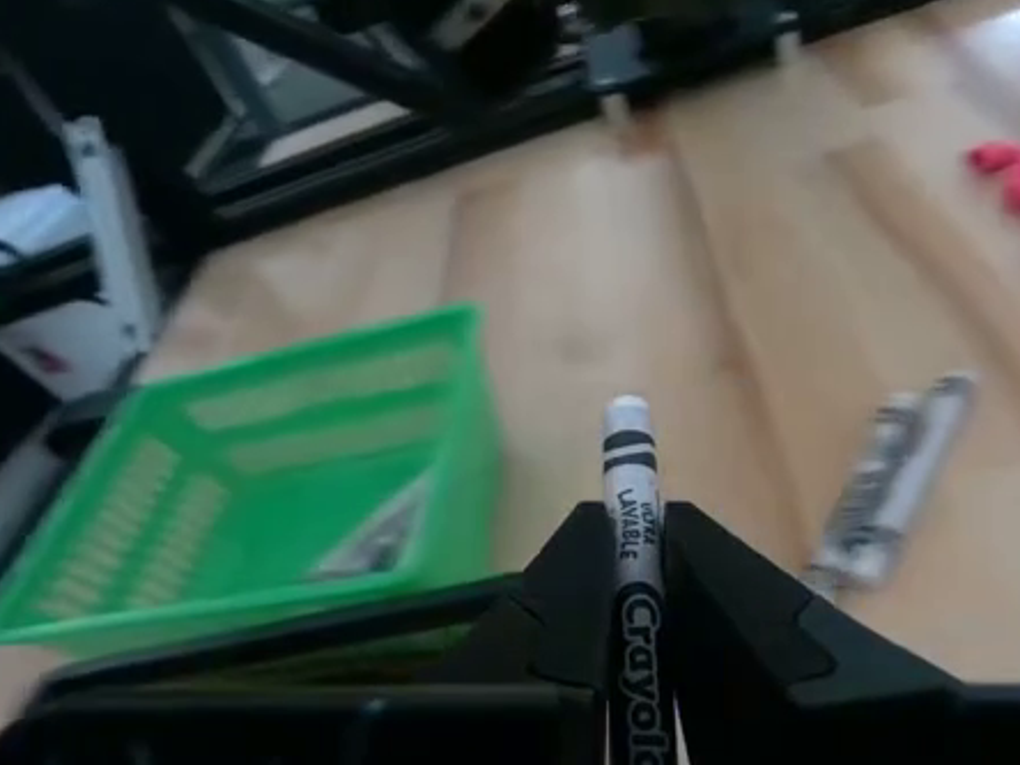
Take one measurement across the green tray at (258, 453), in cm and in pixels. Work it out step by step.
Physical span ≈ 15.8 cm
Edge pixels: (37, 531), (496, 437)
Apparent span = √((496 − 37)² + (531 − 437)²) = 469 px
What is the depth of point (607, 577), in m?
0.08
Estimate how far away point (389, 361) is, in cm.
27.6
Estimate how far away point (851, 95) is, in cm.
39.2
